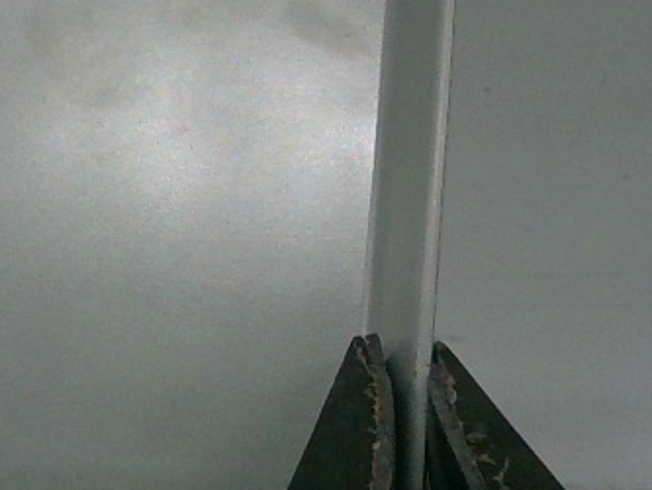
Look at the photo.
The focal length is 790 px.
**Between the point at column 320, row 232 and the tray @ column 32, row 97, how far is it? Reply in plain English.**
~2.0 in

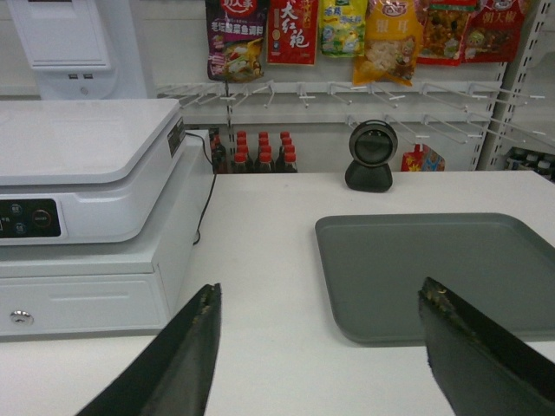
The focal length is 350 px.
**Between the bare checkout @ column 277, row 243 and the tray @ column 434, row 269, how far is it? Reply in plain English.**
~9.0 in

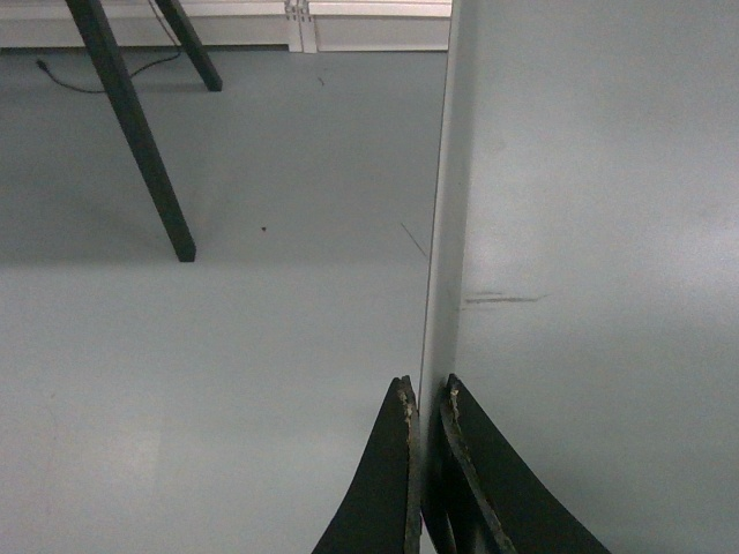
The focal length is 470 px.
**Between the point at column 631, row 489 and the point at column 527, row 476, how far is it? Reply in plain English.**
~1.8 in

